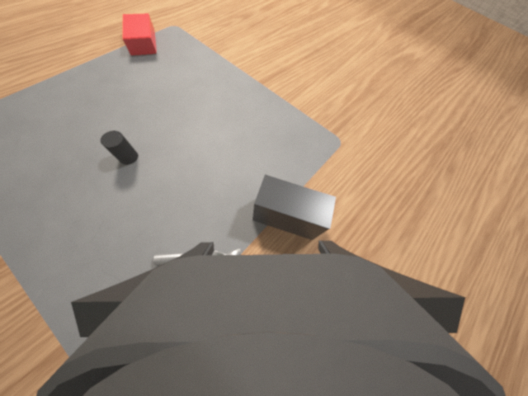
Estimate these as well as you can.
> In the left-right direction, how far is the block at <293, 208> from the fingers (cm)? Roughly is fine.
2 cm to the right
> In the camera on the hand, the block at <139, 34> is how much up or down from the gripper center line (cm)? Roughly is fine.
21 cm up
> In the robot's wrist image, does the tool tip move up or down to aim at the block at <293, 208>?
up
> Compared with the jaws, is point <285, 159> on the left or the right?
right
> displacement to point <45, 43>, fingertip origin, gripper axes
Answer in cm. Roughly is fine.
30 cm to the left, then 20 cm up, then 20 cm forward
